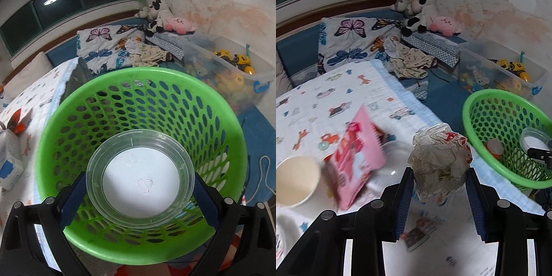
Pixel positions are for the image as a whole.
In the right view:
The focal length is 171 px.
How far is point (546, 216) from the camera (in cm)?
6.0
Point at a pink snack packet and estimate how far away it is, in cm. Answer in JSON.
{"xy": [356, 157], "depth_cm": 15.7}
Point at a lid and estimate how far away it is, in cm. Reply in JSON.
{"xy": [535, 141], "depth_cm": 31.8}
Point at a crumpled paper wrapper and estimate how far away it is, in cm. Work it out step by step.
Position in the image: (440, 159)
Endpoints: (413, 171), (471, 154)
Size in the image = √((471 - 413)² + (171 - 154)²) = 60 px
Real size ≈ 4.3 cm
Depth = focal length · real size / size in the image = 171 · 4.3 / 60 = 12.3 cm
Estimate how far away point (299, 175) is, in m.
0.149
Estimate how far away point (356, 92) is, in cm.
36.2
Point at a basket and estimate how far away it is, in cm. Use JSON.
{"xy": [483, 98], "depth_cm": 39.8}
